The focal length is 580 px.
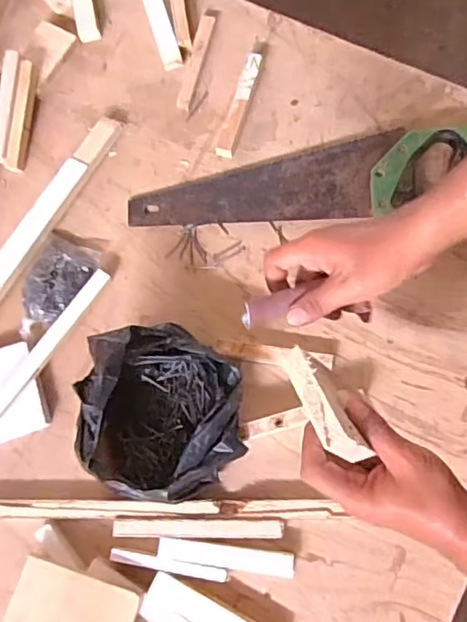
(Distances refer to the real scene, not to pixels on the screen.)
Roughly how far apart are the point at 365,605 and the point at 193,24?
2.346ft

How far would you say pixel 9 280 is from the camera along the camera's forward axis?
69.5 centimetres

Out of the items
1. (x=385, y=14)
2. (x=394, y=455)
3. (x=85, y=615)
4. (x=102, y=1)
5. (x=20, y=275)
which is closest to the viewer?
(x=394, y=455)

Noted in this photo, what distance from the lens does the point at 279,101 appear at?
723 millimetres

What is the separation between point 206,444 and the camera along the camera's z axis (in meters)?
0.593

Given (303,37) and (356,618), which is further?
(303,37)

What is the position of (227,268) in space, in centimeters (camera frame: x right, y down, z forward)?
(-0.7, -5.1, 69.1)

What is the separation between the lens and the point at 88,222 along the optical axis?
720 millimetres

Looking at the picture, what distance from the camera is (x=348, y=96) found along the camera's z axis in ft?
2.377

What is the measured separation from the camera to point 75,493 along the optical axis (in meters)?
0.646

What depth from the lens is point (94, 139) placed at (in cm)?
72.3

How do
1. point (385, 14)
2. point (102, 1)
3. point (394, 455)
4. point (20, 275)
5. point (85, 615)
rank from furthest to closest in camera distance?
1. point (385, 14)
2. point (102, 1)
3. point (20, 275)
4. point (85, 615)
5. point (394, 455)

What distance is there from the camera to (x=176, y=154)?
73.0 cm

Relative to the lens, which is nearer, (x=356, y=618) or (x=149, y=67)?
(x=356, y=618)

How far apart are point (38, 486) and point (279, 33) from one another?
627mm

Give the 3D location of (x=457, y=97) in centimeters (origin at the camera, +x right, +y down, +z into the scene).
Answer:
(27.9, -26.5, 69.9)

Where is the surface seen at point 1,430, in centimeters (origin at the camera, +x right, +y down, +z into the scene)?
(-25.7, 13.2, 65.6)

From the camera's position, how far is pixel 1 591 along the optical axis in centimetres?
63.6

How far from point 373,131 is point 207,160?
211 millimetres

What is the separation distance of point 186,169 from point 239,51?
0.179m

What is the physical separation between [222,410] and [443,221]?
0.296 m

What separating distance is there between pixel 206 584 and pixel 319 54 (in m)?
0.642
